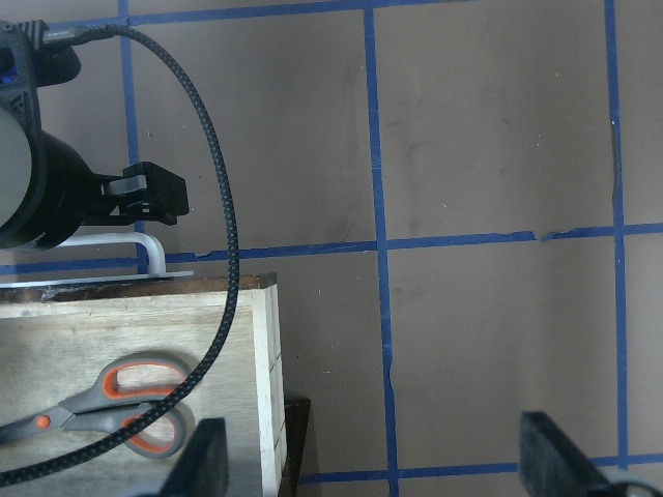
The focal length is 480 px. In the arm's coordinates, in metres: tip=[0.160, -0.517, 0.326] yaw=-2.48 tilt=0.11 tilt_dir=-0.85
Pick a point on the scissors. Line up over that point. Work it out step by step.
Scissors: at (105, 408)
Where the gripper would land: (351, 306)
Gap right in the image: about -0.197 m
Gap up in the image: about -0.062 m
Image right, in the arm's axes = (cos(yaw), sin(yaw)) = (cos(-2.48), sin(-2.48)) = (-0.789, -0.614)
Image up, in the arm's axes = (-sin(yaw), cos(yaw)) = (0.614, -0.789)
Move = gap right * image right + gap up * image up = -0.197 * (-0.789, -0.614) + (-0.062) * (0.614, -0.789) = (0.117, 0.170) m
Target = tip + move = (0.160, -0.517) + (0.117, 0.170) = (0.277, -0.347) m
Length of the move = sqrt(0.117^2 + 0.170^2) = 0.206 m
Lined up already (within 0.02 m)? 0.206 >= 0.02, so no
